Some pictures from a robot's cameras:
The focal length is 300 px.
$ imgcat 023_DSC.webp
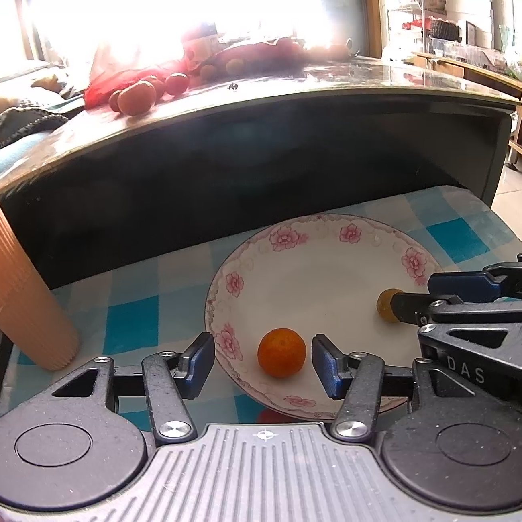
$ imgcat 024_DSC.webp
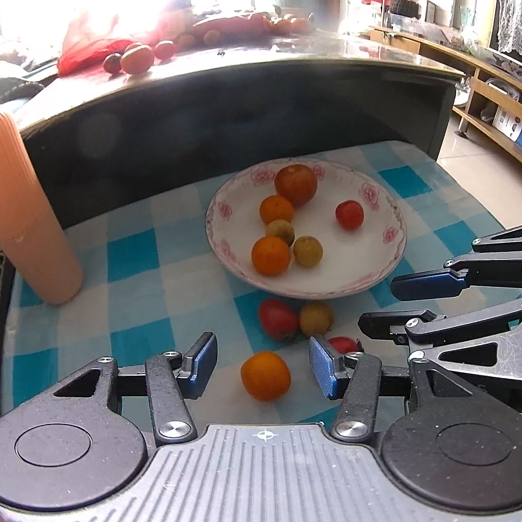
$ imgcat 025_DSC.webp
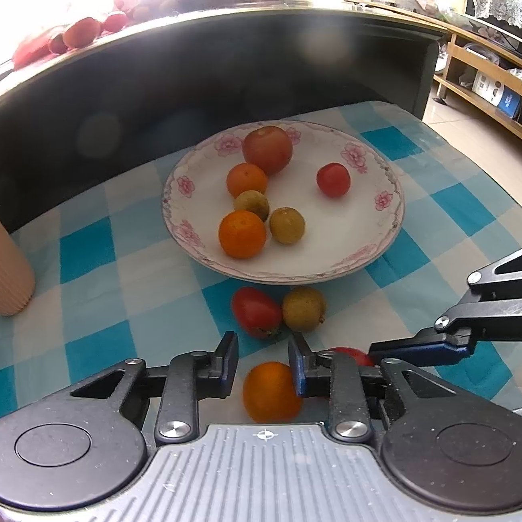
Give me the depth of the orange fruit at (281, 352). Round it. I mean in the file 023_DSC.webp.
approx. 18 centimeters
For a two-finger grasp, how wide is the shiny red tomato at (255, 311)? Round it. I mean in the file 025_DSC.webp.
approx. 3 centimeters
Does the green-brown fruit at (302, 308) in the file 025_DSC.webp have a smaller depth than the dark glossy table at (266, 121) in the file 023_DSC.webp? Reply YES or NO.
YES
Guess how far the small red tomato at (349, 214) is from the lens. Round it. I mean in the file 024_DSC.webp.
approx. 27 centimeters
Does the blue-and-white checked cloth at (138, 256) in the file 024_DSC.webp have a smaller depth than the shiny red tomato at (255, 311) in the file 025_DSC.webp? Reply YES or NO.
NO
